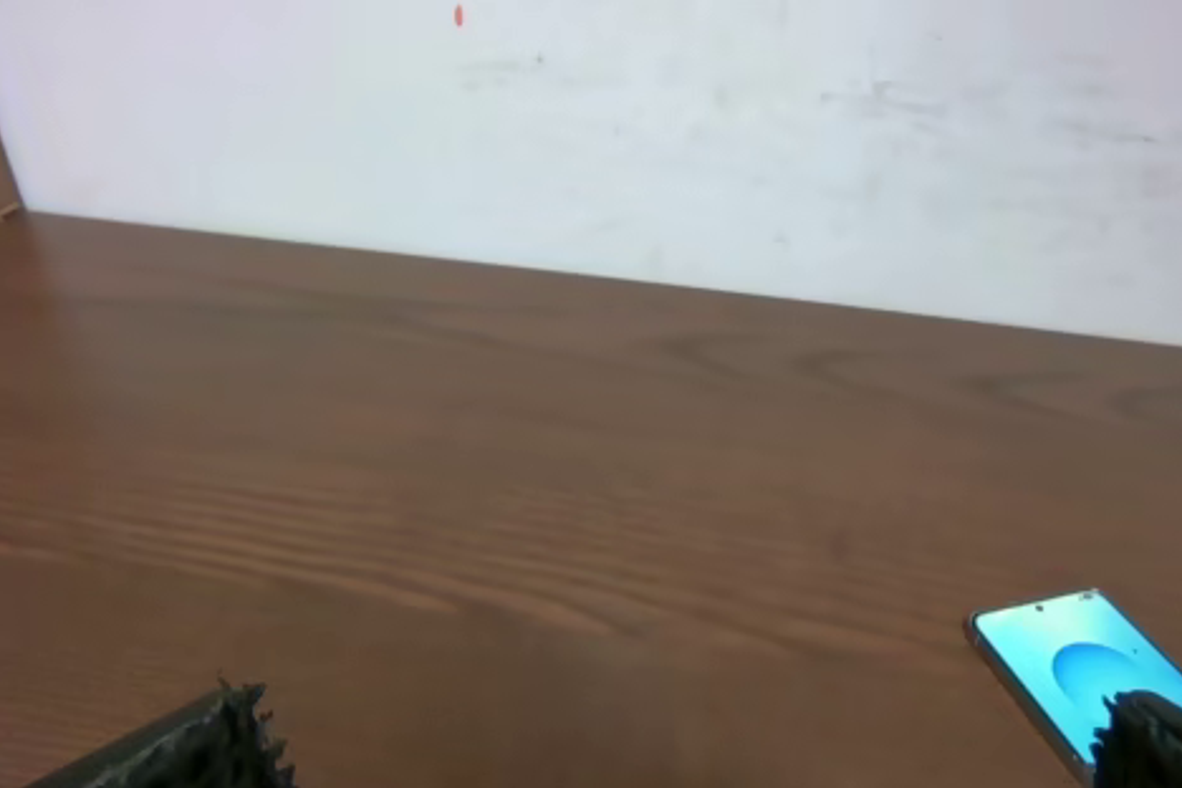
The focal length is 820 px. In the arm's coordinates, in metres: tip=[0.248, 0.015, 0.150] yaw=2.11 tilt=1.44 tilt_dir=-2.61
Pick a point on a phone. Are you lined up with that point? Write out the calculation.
Phone: at (1067, 652)
Spot straight below the gripper: below the picture
Offset right in the picture ≈ 0.173 m
Offset up in the picture ≈ 0.167 m
Picture right, in the arm's axes = (cos(yaw), sin(yaw)) = (cos(2.11), sin(2.11)) = (-0.513, 0.858)
Picture up, in the arm's axes = (-sin(yaw), cos(yaw)) = (-0.858, -0.513)
Move = offset right × picture right + offset up × picture up = 0.173 × (-0.513, 0.858) + 0.167 × (-0.858, -0.513) = (-0.232, 0.063) m
Goal = tip + move = (0.248, 0.015) + (-0.232, 0.063) = (0.016, 0.078) m
Length of the move = √((-0.232)² + 0.063²) = 0.240 m
Lined up (within 0.02 m)? 0.240 ≥ 0.02, so no
